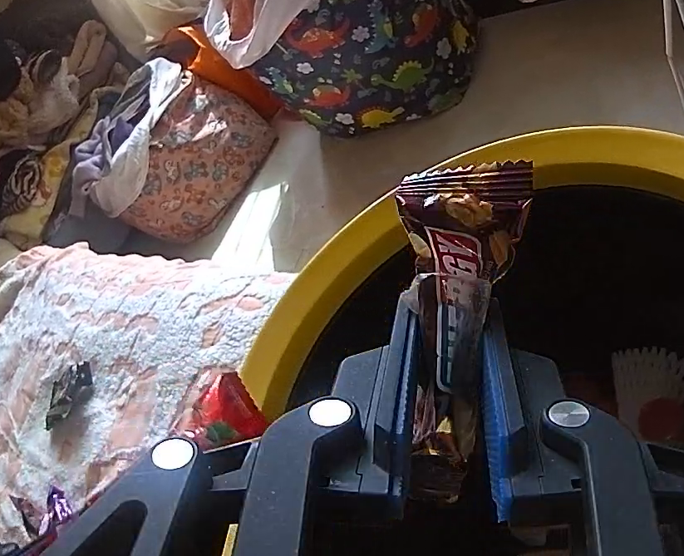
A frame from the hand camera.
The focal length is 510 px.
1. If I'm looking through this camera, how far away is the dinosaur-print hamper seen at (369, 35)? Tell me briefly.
Somewhere near 98.5cm.
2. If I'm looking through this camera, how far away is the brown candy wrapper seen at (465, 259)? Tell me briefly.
Somewhere near 11.2cm.
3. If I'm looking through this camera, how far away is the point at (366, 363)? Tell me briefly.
Somewhere near 10.2cm.
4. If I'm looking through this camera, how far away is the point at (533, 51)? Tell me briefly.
Somewhere near 107.2cm.
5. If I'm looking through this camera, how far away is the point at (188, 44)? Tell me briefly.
Somewhere near 147.4cm.
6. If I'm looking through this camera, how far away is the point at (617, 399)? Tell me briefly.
Somewhere near 29.4cm.
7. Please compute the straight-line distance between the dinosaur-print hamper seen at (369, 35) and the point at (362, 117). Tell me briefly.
Approximately 23.5cm.
